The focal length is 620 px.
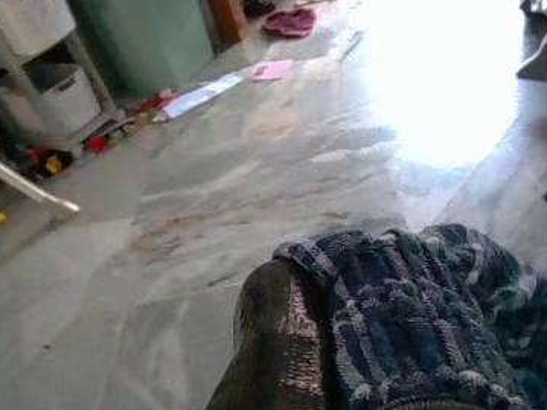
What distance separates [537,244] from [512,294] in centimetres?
113.8

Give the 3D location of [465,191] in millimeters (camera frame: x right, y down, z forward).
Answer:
(406, -27, 1312)

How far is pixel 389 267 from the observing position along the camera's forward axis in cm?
8.1

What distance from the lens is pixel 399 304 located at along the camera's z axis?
73mm

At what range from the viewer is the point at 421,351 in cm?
6.5

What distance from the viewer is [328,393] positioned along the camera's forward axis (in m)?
0.066

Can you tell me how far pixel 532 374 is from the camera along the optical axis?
9.8 centimetres

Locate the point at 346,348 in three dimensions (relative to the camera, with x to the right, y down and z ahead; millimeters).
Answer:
(8, 16, 70)

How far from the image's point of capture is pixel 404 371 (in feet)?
0.208

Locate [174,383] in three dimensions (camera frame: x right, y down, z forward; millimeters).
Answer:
(-180, 324, 1110)

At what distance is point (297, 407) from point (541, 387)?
0.055 meters

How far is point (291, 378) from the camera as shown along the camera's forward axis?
6.7 centimetres

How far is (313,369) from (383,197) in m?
1.326

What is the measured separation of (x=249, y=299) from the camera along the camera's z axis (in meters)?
0.087

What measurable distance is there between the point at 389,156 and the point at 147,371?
0.747 m

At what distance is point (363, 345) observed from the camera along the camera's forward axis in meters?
0.069
